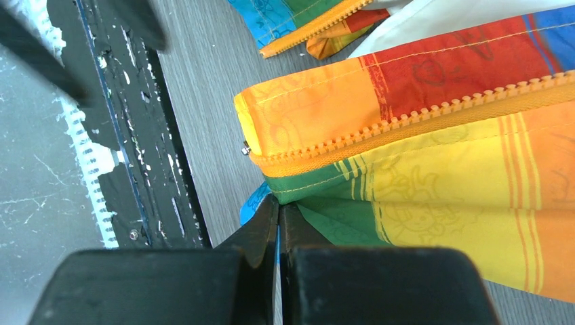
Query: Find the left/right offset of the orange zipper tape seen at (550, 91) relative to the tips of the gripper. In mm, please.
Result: Right 87 mm.
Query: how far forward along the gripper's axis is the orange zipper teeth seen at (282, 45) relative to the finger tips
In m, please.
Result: ~0.121 m.
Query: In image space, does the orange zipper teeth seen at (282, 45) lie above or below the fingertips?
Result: Above.
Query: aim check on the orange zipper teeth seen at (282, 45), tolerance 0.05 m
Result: Yes.
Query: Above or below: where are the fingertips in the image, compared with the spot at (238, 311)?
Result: Above.
